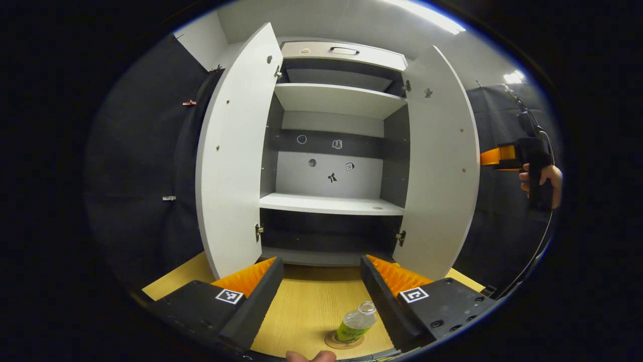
the spot at pixel (x=336, y=210) compared to the spot at pixel (x=317, y=154), nearer: The spot at pixel (x=336, y=210).
the spot at pixel (x=349, y=279) distance from viewpoint: 52.1 cm.
the spot at pixel (x=224, y=182) depth (from camera): 26.1 cm.
depth to the spot at pixel (x=398, y=206): 54.2 cm.
distance from the spot at pixel (x=349, y=279) to the spot at pixel (x=451, y=180): 53.0 cm.
depth to the spot at pixel (x=266, y=202): 47.8 cm.
the spot at pixel (x=451, y=180) distance from lens: 28.1 cm.
